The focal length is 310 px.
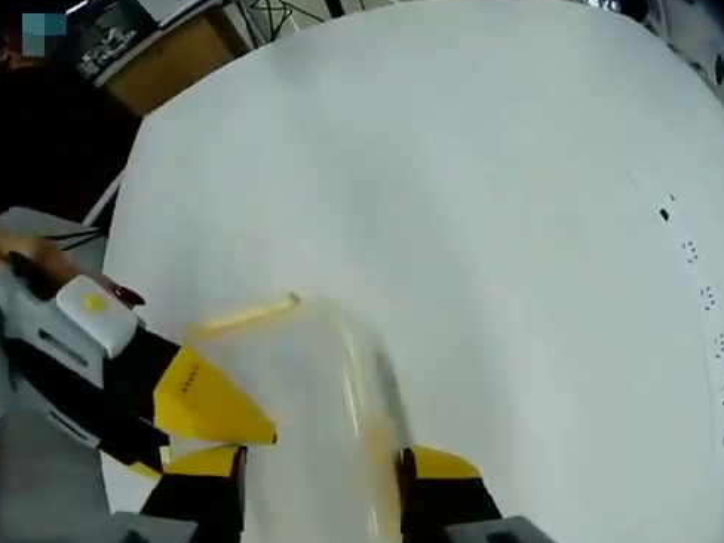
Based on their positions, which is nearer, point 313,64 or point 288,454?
point 288,454

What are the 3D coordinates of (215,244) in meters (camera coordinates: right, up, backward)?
(-0.123, 0.025, -0.245)

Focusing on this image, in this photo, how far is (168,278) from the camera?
0.244 meters

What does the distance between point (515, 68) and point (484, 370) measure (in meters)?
0.317

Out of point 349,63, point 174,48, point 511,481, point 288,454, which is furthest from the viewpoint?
point 174,48

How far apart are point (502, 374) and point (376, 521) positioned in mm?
118

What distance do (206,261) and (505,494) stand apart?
28.1cm

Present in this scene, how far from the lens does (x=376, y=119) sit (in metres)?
0.263

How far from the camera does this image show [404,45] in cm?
31.1

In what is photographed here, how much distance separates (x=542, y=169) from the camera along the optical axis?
212 mm

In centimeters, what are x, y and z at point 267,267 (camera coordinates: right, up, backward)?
(-7.0, 0.3, -22.5)

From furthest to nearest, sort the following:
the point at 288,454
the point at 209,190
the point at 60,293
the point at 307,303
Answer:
the point at 209,190 > the point at 307,303 > the point at 288,454 > the point at 60,293

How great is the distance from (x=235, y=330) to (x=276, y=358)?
0.134 feet

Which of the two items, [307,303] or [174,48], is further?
[174,48]

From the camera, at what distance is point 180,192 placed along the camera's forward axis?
0.286 metres

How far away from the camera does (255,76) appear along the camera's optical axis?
0.351 meters

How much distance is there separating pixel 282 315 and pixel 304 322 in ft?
0.058

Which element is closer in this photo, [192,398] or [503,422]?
[192,398]

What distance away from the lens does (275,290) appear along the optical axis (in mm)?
217

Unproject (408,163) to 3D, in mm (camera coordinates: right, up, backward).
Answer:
(38, 85, -236)

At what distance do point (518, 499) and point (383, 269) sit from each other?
17.6cm

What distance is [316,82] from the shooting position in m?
0.308

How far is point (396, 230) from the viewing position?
216 mm
